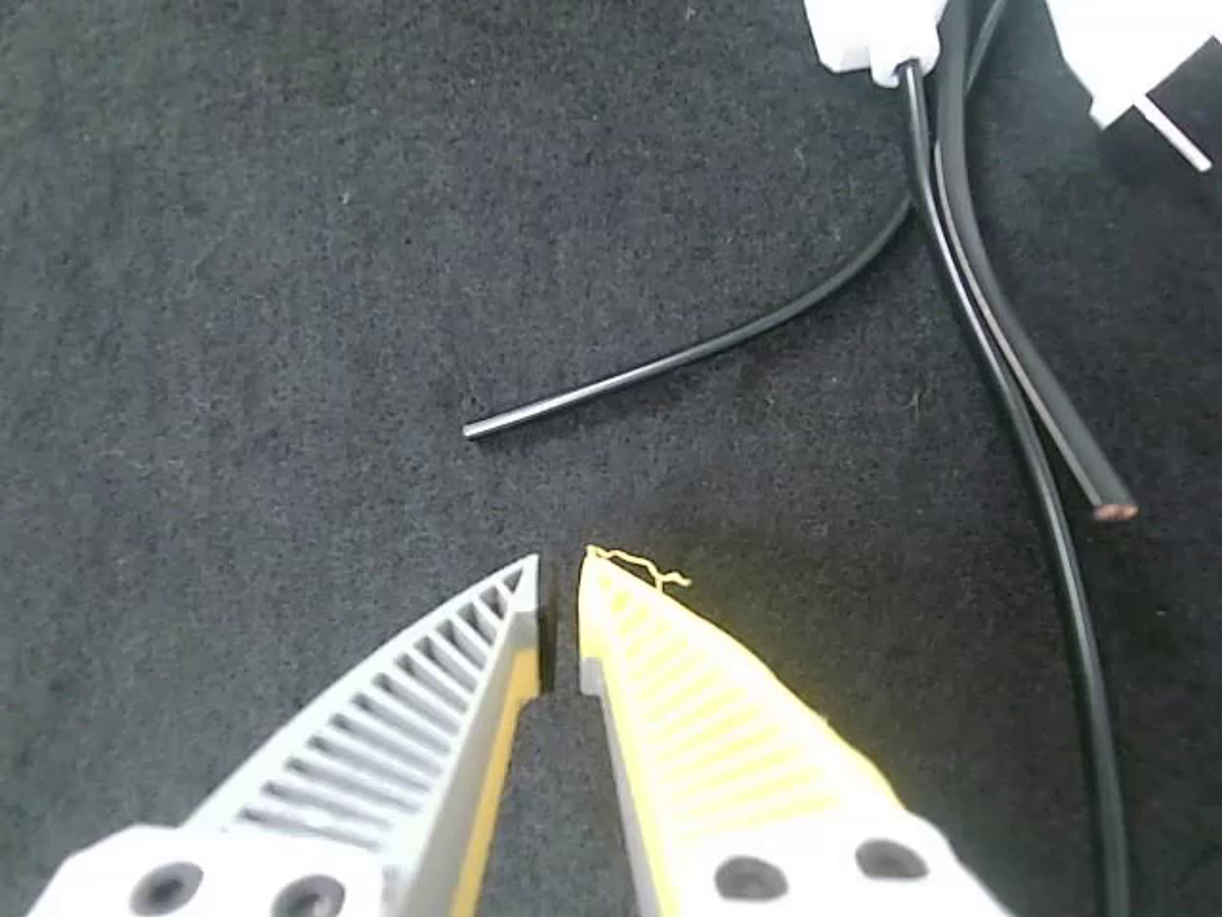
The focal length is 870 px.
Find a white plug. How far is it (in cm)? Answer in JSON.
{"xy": [875, 37], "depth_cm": 14.8}
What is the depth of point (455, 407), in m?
0.155
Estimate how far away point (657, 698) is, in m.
0.100
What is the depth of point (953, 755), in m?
0.133
